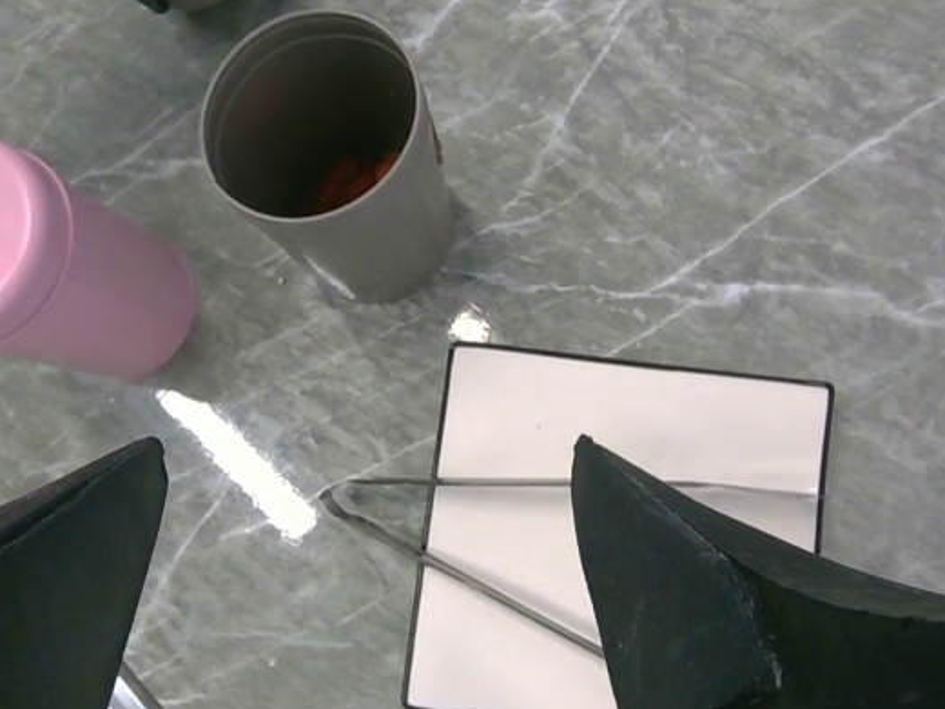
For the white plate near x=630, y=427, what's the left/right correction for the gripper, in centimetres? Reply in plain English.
Something like 14.4 centimetres to the right.
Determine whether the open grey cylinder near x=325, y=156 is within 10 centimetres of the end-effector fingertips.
no
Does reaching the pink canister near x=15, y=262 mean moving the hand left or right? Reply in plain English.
Left!
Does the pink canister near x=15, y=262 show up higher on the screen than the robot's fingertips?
Yes.
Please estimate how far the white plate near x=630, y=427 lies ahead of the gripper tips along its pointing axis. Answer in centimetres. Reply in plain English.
Estimated 15.8 centimetres.
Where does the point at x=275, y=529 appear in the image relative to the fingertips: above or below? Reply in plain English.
The point at x=275, y=529 appears below the fingertips in the image.
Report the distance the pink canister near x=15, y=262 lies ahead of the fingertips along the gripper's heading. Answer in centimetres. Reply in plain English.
Around 16.8 centimetres to go.
